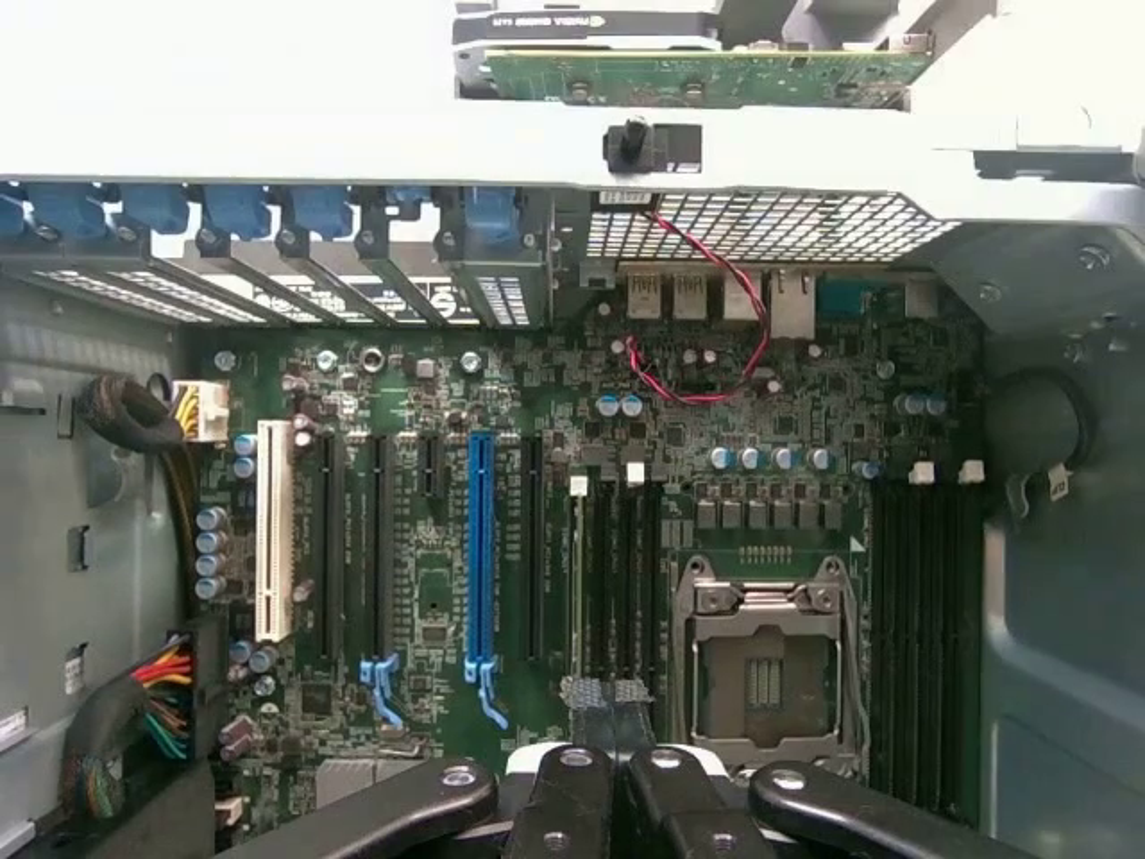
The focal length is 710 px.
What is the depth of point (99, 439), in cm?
23.7
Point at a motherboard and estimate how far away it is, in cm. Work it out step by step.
Pixel: (478, 528)
Endpoints: (203, 578), (872, 513)
Size in pixels = sqrt((872 - 203)**2 + (578 - 513)**2) = 672 px
True size ~ 27.7 cm
Distance = focal length * true size / size in pixels = 710 * 27.7 / 672 = 29.3 cm
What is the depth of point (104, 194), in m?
0.176
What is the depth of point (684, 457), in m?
0.293
